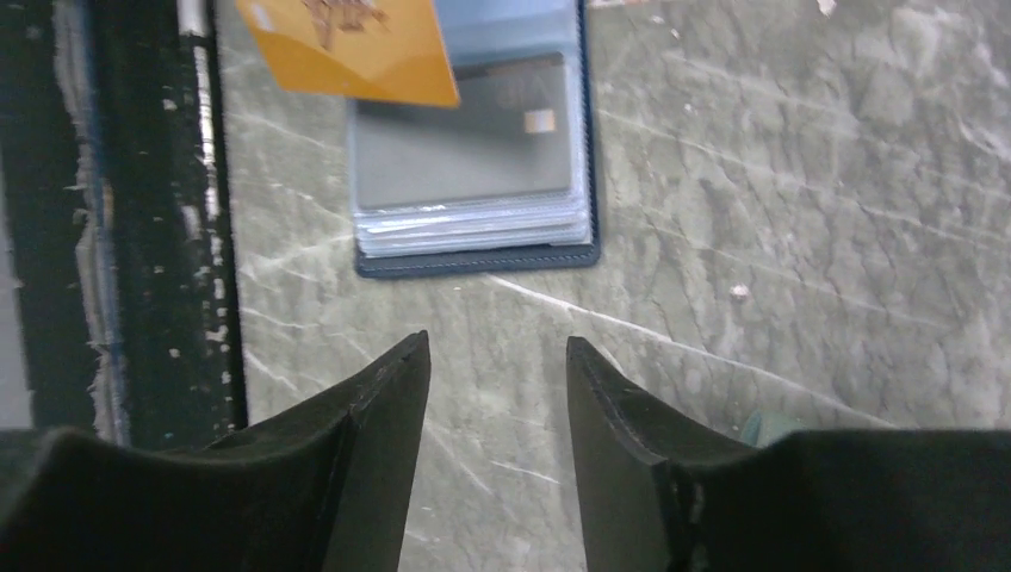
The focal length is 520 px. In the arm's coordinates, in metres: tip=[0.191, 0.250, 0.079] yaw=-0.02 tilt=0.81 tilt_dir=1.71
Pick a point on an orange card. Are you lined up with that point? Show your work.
Orange card: pixel (355, 48)
Going straight down, the gripper lands at: (531, 315)
Offset right in the picture ≈ -0.047 m
Offset up in the picture ≈ 0.091 m
Picture right, in the arm's axes = (cos(yaw), sin(yaw)) = (cos(-0.02), sin(-0.02)) = (1.000, -0.020)
Picture up, in the arm's axes = (-sin(yaw), cos(yaw)) = (0.020, 1.000)
Move = offset right × picture right + offset up × picture up = -0.047 × (1.000, -0.020) + 0.091 × (0.020, 1.000) = (-0.045, 0.092) m
Goal = tip + move = (0.191, 0.250) + (-0.045, 0.092) = (0.146, 0.342) m
Distance to move = √((-0.045)² + 0.092²) = 0.102 m
Lined up (within 0.02 m)? 0.102 ≥ 0.02, so no
